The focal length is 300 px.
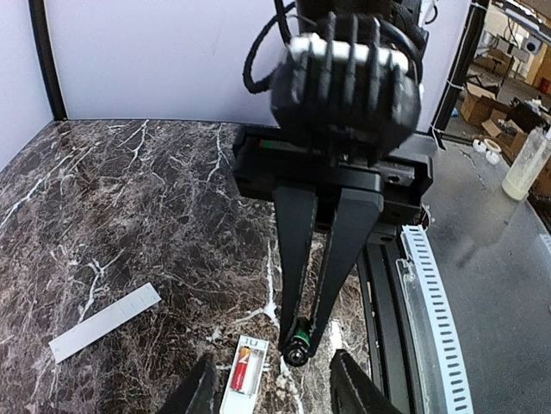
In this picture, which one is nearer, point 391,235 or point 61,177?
point 391,235

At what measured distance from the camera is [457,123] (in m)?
2.635

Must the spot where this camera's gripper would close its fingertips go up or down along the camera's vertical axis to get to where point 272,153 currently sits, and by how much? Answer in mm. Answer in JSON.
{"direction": "up", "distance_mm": 80}

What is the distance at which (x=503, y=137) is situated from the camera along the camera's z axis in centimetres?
229.6

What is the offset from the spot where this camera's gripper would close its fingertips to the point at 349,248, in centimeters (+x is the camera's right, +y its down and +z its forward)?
(3.2, -3.7, 3.1)

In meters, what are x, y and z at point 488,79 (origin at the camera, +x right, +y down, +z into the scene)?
(3.029, -1.764, 3.010)

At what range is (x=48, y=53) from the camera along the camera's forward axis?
0.541 m

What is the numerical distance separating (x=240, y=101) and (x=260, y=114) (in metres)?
0.057

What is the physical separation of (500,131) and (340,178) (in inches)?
132.95

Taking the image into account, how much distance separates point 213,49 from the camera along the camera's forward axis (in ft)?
1.881

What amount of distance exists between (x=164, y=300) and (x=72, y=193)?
0.893 ft

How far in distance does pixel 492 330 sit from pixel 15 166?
900 mm

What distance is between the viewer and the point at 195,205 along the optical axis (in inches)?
16.90

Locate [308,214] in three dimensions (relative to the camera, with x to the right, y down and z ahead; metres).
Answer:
(0.017, 0.003, 0.127)

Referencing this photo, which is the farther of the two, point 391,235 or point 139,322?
point 139,322

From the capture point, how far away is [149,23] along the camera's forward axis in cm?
52.8

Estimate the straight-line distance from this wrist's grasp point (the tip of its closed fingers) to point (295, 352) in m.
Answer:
0.028

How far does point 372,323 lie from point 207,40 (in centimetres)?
60.8

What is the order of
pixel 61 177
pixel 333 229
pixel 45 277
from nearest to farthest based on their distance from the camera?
pixel 333 229, pixel 45 277, pixel 61 177

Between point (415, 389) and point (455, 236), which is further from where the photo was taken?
point (455, 236)

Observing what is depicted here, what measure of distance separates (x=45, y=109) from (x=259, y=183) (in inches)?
31.35

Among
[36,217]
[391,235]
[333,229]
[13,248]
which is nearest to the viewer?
[333,229]

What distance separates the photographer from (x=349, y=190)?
0.125 m

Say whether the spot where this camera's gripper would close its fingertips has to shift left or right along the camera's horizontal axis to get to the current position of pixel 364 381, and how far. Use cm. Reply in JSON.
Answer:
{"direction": "right", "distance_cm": 2.4}

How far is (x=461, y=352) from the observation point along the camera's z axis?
278mm

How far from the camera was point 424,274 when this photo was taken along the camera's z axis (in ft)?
1.188

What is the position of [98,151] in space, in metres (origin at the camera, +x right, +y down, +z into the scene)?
(-0.339, -0.113, 0.515)
